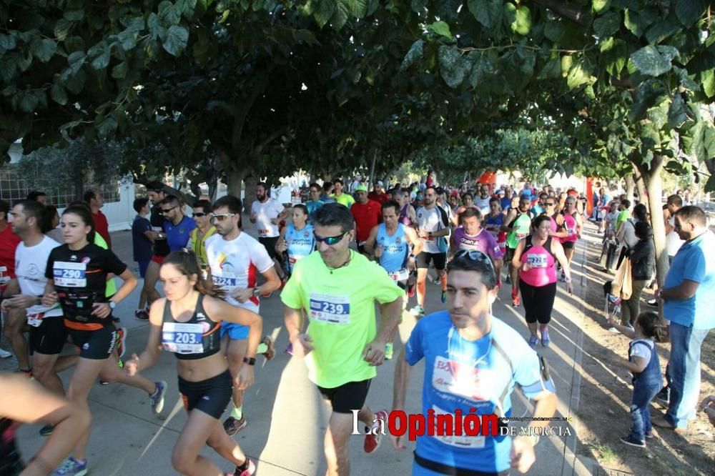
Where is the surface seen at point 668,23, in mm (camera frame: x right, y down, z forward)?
(1682, -1160, 2852)

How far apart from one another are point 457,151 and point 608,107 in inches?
1100

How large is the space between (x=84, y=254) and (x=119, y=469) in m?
1.58

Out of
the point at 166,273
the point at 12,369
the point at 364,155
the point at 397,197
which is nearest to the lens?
the point at 166,273

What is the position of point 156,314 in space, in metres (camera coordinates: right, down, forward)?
(-1.26, 0.48, 3.32)

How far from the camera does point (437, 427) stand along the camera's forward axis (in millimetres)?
2424

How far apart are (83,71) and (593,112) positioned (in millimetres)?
6432

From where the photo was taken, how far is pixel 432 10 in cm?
417

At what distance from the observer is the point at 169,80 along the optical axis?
9156mm

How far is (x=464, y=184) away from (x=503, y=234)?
30707mm

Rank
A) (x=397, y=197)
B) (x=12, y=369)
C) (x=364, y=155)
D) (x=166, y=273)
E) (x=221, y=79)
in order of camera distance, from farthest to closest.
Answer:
(x=364, y=155)
(x=397, y=197)
(x=221, y=79)
(x=12, y=369)
(x=166, y=273)

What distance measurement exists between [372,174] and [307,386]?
54.5 feet

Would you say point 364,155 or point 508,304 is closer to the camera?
point 508,304

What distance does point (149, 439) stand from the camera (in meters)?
4.14

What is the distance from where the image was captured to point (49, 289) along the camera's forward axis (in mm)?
3980

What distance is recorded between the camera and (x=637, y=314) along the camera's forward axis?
7.10 meters

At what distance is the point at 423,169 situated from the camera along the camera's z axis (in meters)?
50.2

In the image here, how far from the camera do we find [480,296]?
2385mm

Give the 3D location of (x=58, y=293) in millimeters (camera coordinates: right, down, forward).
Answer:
(-2233, 415, 3939)

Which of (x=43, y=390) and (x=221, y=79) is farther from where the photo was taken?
(x=221, y=79)

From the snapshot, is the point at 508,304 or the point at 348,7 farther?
the point at 508,304

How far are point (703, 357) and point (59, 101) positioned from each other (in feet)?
24.1

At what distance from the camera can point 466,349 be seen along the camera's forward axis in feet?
7.82
